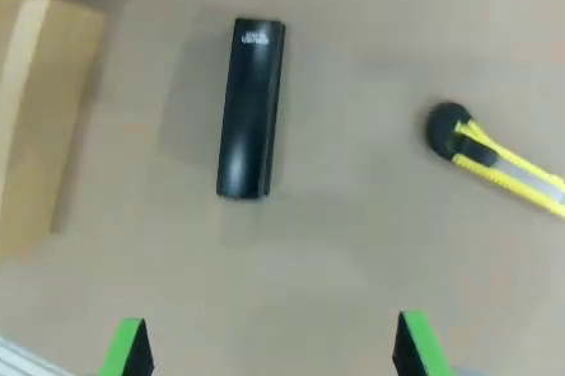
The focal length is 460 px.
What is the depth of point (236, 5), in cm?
29.8
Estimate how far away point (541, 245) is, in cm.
31.8
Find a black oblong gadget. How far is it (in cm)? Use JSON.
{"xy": [256, 60], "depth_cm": 26.9}
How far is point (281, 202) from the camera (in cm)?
32.6
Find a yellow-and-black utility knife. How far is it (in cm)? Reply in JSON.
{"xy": [457, 139], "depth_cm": 29.6}
